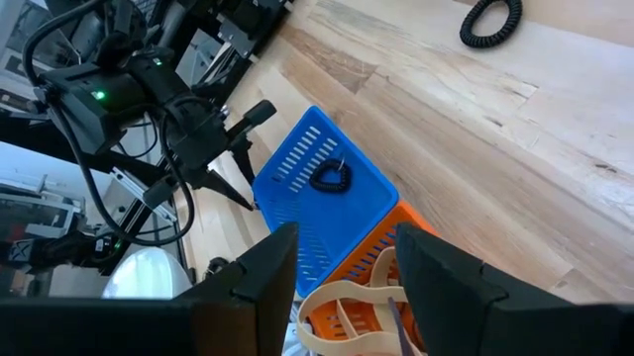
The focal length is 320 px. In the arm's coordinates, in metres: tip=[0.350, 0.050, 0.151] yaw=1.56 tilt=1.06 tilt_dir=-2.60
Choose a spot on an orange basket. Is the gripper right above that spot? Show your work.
Orange basket: at (353, 270)
Where the gripper would land: (499, 290)
Offset right in the picture ≈ -0.087 m
Offset up in the picture ≈ 0.018 m
Picture right, in the arm's axes = (cos(yaw), sin(yaw)) = (cos(1.56), sin(1.56)) = (0.011, 1.000)
Picture up, in the arm's axes = (-sin(yaw), cos(yaw)) = (-1.000, 0.011)
Move = offset right × picture right + offset up × picture up = -0.087 × (0.011, 1.000) + 0.018 × (-1.000, 0.011) = (-0.019, -0.087) m
New position = tip + move = (0.350, 0.050) + (-0.019, -0.087) = (0.331, -0.037) m
Distance to move = √((-0.019)² + (-0.087)²) = 0.089 m
Lined up (within 0.02 m)? 0.089 ≥ 0.02, so no
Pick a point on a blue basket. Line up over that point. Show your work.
Blue basket: at (338, 218)
Where the gripper would land: (499, 290)
Offset right in the picture ≈ -0.132 m
Offset up in the picture ≈ 0.084 m
Picture right, in the arm's axes = (cos(yaw), sin(yaw)) = (cos(1.56), sin(1.56)) = (0.011, 1.000)
Picture up, in the arm's axes = (-sin(yaw), cos(yaw)) = (-1.000, 0.011)
Move = offset right × picture right + offset up × picture up = -0.132 × (0.011, 1.000) + 0.084 × (-1.000, 0.011) = (-0.085, -0.131) m
New position = tip + move = (0.350, 0.050) + (-0.085, -0.131) = (0.265, -0.081) m
Distance to move = √((-0.085)² + (-0.131)²) = 0.156 m
Already lined up (within 0.02 m)? 0.156 ≥ 0.02, so no
